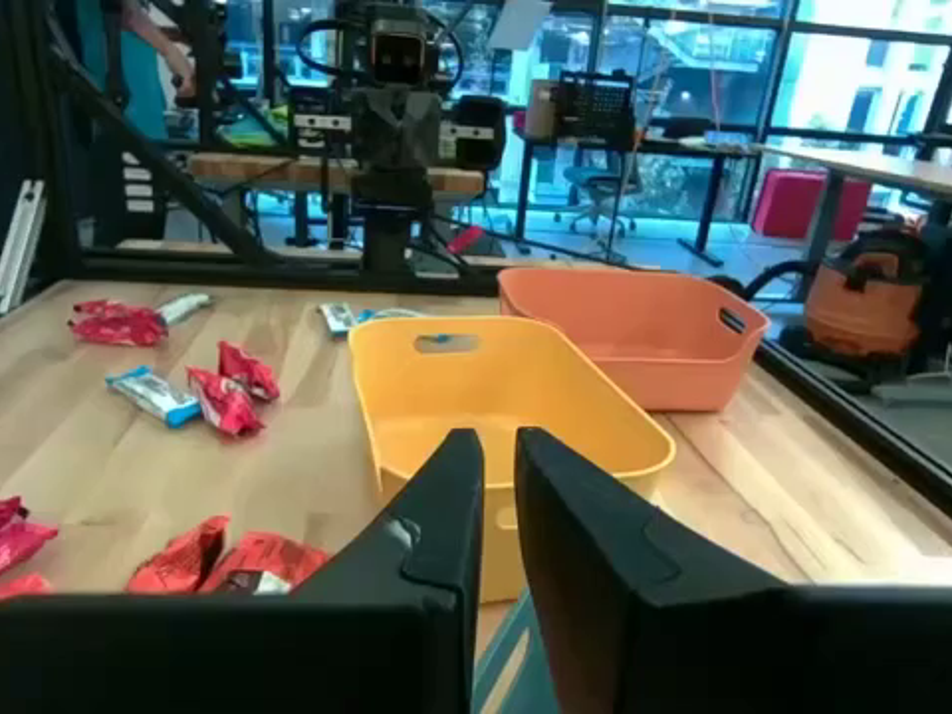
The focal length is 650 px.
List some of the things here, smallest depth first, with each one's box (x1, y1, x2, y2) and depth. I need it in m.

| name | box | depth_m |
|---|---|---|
| red candy wrapper | [125, 516, 228, 593] | 0.294 |
| red candy wrapper | [200, 532, 329, 595] | 0.300 |
| red candy wrapper | [186, 367, 264, 436] | 0.437 |
| yellow plastic bin | [349, 317, 674, 603] | 0.460 |
| red candy wrapper | [218, 341, 280, 403] | 0.494 |
| red candy wrapper | [67, 299, 167, 347] | 0.565 |
| orange plastic bin | [498, 268, 768, 411] | 0.614 |
| office chair | [563, 151, 643, 236] | 3.243 |

